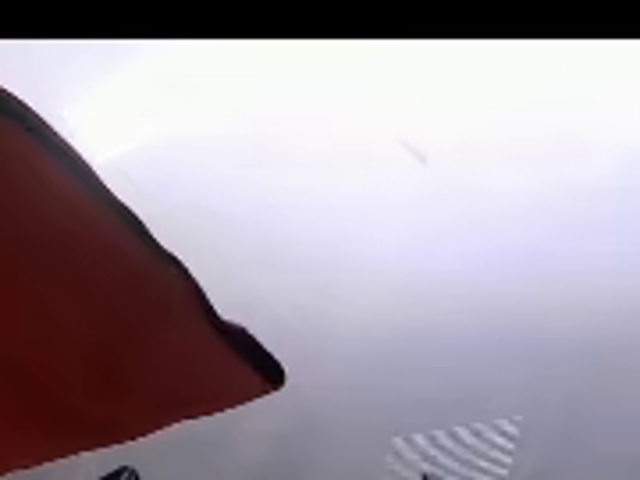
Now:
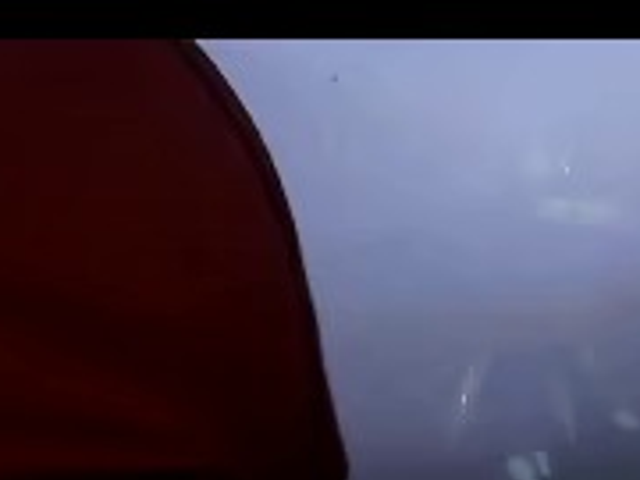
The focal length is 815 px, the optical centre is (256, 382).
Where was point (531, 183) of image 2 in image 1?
out of view
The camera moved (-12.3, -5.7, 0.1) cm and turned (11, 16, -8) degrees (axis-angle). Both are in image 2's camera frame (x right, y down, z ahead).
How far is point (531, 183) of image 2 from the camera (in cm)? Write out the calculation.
In image 1: out of view, so can't triangulate
Depth by eye: about 16.5 cm
